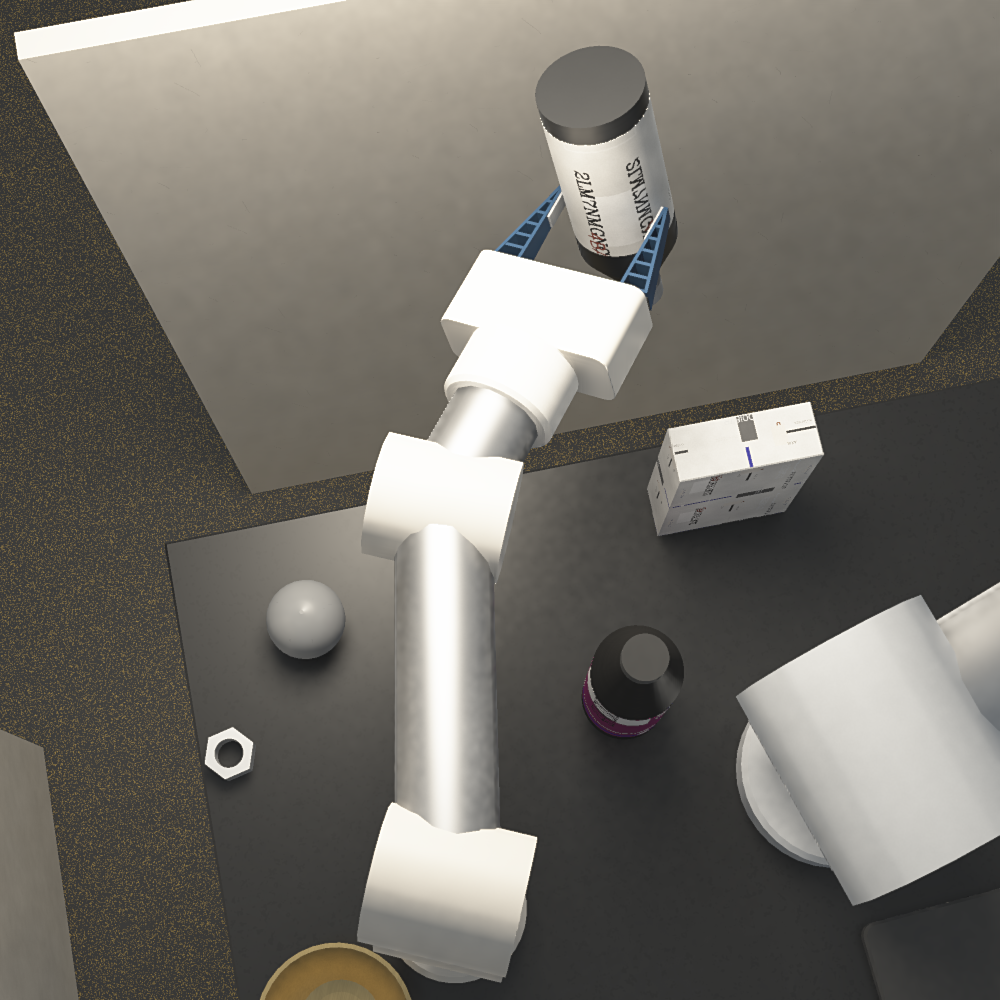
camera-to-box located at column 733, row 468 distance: 1.14 m
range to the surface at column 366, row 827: 1.23 m
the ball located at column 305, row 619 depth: 1.21 m
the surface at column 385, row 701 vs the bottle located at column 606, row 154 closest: the bottle located at column 606, row 154
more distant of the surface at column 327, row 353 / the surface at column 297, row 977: the surface at column 327, row 353
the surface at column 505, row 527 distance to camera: 0.99 m
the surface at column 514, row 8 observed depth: 1.20 m
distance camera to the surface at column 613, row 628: 1.27 m
